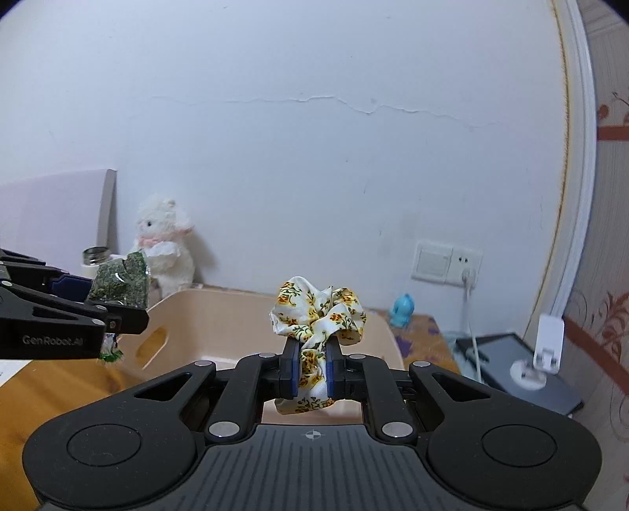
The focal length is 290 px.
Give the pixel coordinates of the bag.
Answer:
(120, 283)

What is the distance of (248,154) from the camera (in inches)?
23.41

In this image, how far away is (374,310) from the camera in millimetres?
676

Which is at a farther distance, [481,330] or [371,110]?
[481,330]

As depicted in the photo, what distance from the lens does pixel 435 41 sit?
456 millimetres

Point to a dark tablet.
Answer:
(498, 357)

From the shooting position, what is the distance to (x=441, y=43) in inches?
17.92

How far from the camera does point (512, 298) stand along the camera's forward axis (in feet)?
2.098

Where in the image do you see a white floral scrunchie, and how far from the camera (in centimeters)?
(319, 315), 14.5 centimeters

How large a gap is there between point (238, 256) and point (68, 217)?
21.17 inches

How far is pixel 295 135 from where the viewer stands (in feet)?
1.878

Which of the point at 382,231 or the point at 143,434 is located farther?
the point at 382,231

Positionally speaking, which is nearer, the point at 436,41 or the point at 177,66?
the point at 436,41

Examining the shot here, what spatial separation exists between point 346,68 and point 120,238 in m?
0.721

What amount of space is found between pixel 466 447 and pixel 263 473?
0.133 feet

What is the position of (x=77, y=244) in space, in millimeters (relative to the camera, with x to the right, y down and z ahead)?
(-646, -86, 615)

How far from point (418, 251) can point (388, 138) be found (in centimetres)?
25.7

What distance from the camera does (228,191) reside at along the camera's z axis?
0.627 m

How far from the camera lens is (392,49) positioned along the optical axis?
1.573ft

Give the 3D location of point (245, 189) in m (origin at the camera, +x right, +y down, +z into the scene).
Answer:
(-0.148, -0.193, 0.622)
